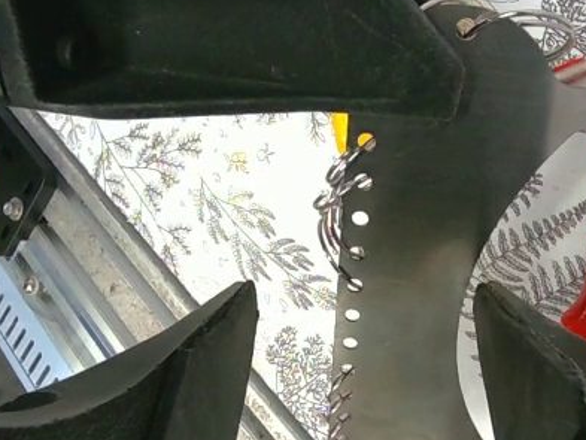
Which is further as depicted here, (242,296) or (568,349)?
(242,296)

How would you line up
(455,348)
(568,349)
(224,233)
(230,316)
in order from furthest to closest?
(224,233) → (455,348) → (230,316) → (568,349)

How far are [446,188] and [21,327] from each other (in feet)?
1.143

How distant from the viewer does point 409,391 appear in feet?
0.518

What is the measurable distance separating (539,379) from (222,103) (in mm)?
75

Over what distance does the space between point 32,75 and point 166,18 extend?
25mm

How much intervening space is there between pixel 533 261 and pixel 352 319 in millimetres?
107

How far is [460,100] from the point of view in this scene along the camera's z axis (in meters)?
0.119

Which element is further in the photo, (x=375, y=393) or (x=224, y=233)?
(x=224, y=233)

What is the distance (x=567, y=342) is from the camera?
0.099 metres

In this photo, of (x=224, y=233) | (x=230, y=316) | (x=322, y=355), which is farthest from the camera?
(x=224, y=233)

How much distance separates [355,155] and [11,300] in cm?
34.7

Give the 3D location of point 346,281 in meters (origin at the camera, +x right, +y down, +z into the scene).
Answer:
(0.013, 0.015, 0.144)

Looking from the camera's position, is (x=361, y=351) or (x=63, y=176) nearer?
(x=361, y=351)

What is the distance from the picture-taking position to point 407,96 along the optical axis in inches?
4.41

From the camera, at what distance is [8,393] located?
416 mm

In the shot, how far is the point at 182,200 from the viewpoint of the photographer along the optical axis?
0.329 metres

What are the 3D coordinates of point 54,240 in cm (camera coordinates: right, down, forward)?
(-14.9, 1.3, 38.9)

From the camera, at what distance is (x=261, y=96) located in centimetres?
11.2

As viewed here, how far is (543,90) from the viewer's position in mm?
116

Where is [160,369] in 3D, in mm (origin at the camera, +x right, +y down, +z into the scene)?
(-20, 23, 93)

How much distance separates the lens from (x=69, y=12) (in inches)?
4.29
